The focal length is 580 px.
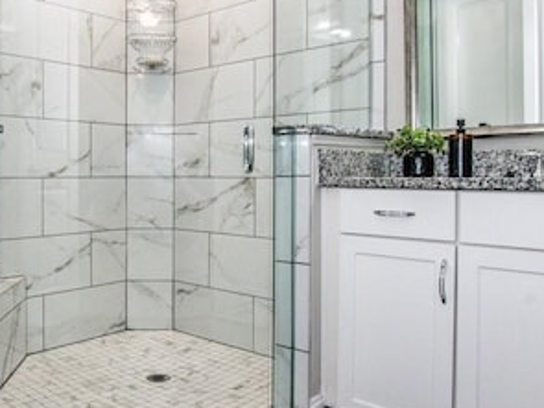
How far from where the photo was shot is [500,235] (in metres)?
1.75

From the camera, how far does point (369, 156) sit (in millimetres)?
2291

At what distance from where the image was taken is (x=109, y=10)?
3014 millimetres

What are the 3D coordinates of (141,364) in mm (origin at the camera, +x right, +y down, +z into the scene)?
(-611, 740, 2657)

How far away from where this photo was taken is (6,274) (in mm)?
2358

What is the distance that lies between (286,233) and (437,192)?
0.49 meters

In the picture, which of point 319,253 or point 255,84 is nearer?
point 319,253

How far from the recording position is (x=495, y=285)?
176cm

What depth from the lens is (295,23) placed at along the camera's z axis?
8.19 feet

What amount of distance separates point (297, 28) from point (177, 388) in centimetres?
159

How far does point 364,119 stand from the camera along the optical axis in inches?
98.6

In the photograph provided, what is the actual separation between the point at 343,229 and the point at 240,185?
1.07 meters

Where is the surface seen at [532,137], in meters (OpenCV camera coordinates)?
(0.87, -0.24, 2.19)

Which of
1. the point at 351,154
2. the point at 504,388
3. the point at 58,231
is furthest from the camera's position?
the point at 58,231

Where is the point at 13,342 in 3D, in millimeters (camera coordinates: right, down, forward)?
(-1124, 606, 2405)

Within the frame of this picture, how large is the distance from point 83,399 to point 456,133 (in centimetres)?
169

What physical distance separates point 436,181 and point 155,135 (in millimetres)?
1751

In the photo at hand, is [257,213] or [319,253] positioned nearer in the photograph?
[319,253]

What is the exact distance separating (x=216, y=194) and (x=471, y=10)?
1.45m

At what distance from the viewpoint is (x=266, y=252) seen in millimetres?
2931

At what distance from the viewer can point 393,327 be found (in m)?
1.94

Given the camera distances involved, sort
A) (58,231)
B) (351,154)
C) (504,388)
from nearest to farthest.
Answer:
(504,388) → (351,154) → (58,231)
